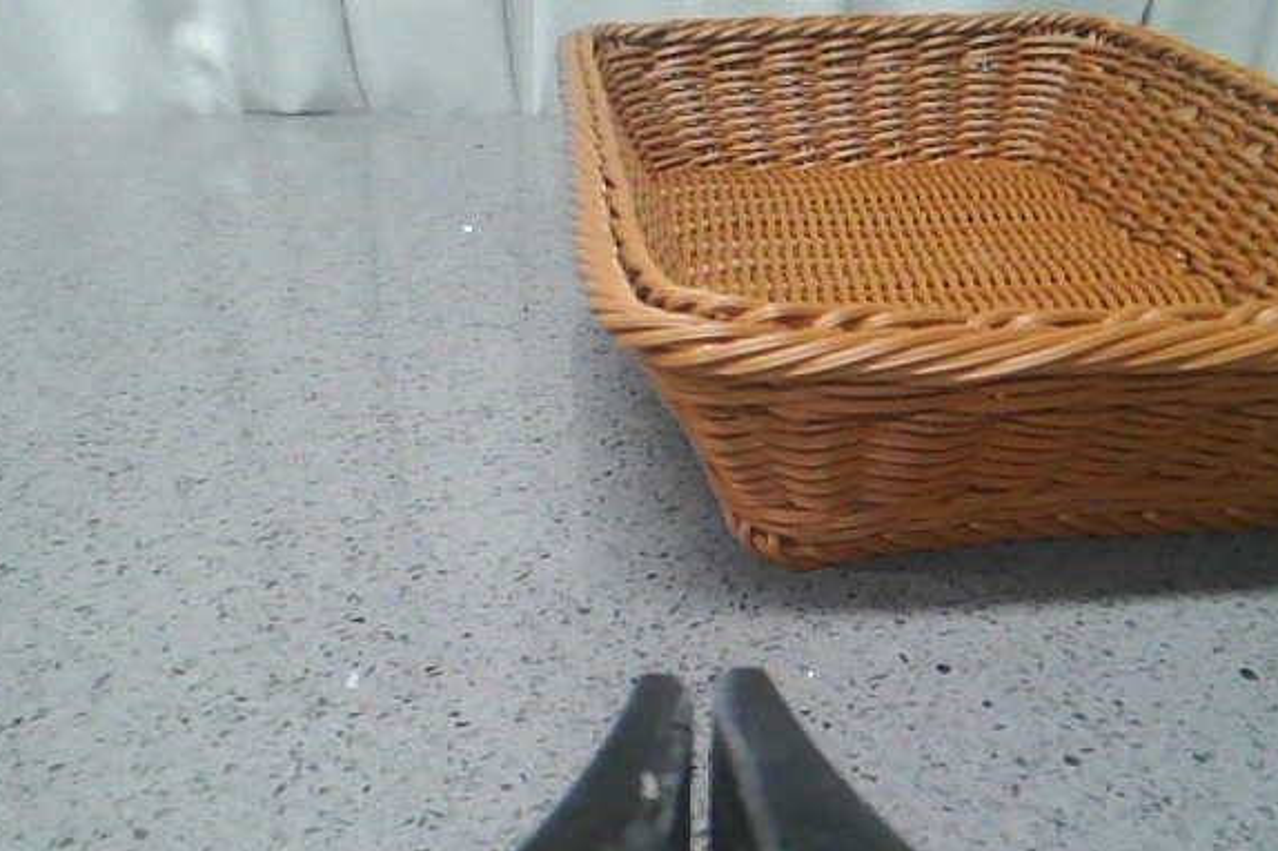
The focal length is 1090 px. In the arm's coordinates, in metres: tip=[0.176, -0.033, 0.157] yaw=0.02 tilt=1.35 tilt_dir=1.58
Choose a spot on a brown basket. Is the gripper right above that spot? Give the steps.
Brown basket: pixel (965, 357)
Where the gripper would land: below the picture
Error right in the picture ~ 0.046 m
Error up in the picture ~ 0.087 m
Picture right, in the arm's axes = (cos(yaw), sin(yaw)) = (cos(0.02), sin(0.02)) = (1.000, 0.020)
Picture up, in the arm's axes = (-sin(yaw), cos(yaw)) = (-0.020, 1.000)
Move = error right * picture right + error up * picture up = 0.046 * (1.000, 0.020) + 0.087 * (-0.020, 1.000) = (0.044, 0.088) m
New position = tip + move = (0.176, -0.033) + (0.044, 0.088) = (0.220, 0.055) m
Length of the move = sqrt(0.044**2 + 0.088**2) = 0.098 m
Lined up (within 0.02 m)? 0.098 >= 0.02, so no
